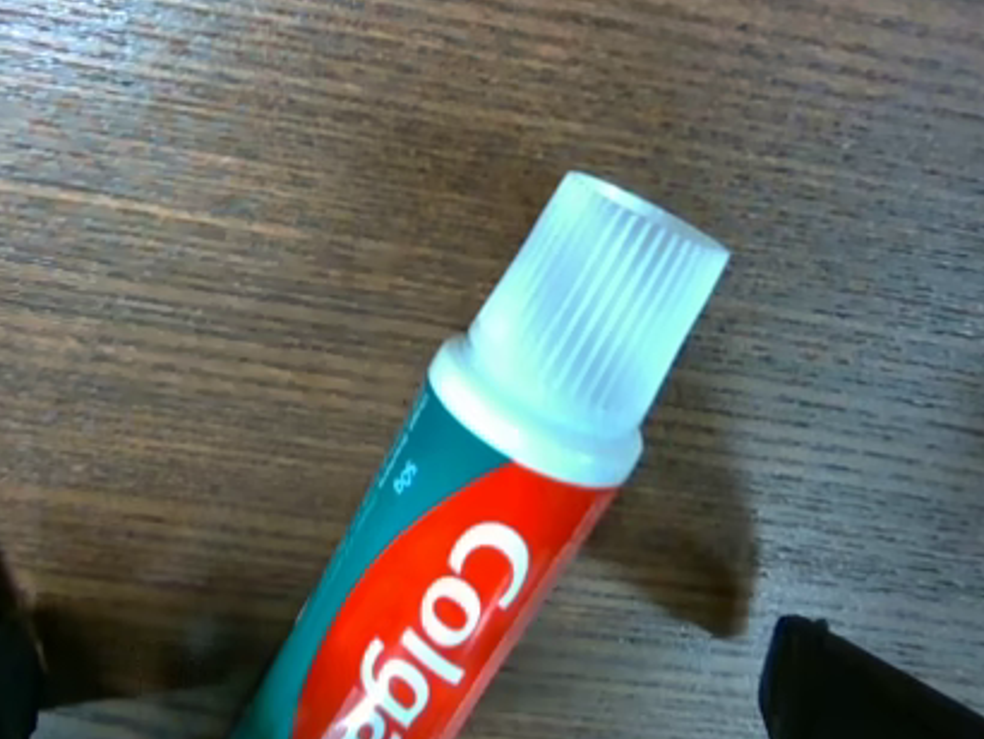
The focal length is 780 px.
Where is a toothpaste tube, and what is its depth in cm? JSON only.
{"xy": [512, 459], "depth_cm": 6.8}
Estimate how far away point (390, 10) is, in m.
0.073
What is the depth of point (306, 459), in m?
0.091
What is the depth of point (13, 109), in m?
0.076
